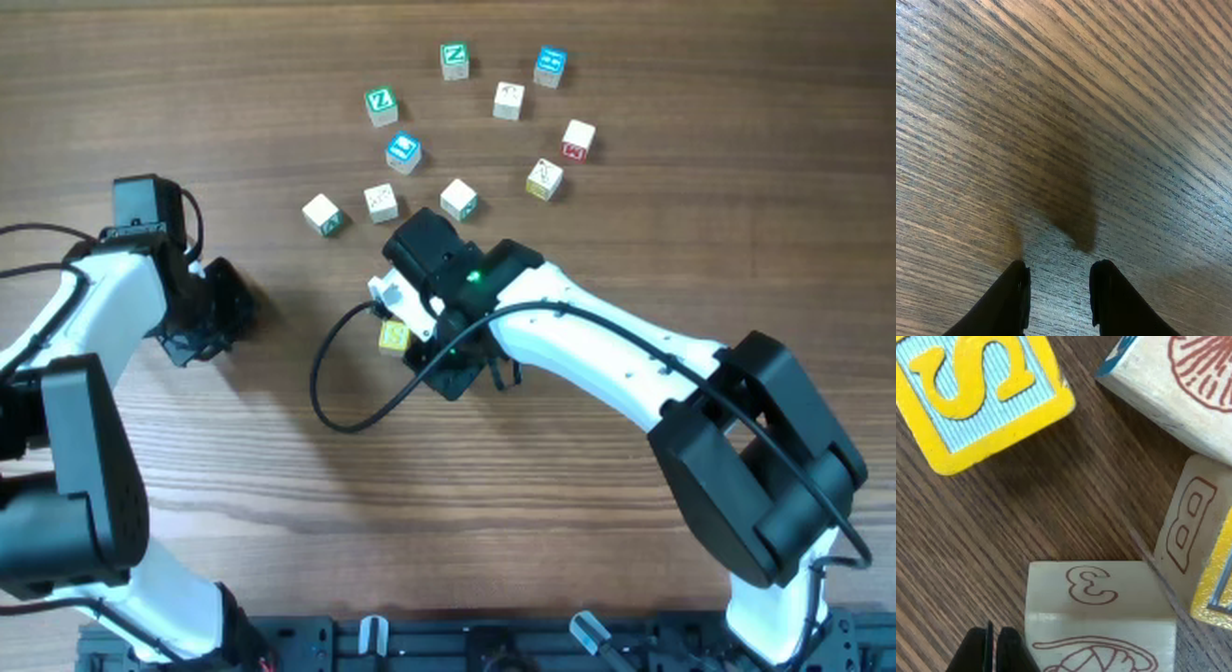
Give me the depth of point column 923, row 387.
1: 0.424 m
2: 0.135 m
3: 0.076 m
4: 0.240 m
3
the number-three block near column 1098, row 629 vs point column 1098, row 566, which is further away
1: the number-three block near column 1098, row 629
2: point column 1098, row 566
2
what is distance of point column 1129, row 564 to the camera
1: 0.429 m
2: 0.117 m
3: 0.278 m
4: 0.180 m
2
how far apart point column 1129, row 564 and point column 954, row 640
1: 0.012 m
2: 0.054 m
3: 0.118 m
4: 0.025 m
2
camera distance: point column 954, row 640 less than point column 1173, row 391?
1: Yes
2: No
2
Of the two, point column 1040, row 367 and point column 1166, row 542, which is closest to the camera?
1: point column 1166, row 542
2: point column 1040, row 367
2
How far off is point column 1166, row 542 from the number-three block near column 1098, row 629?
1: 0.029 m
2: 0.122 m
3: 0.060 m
1
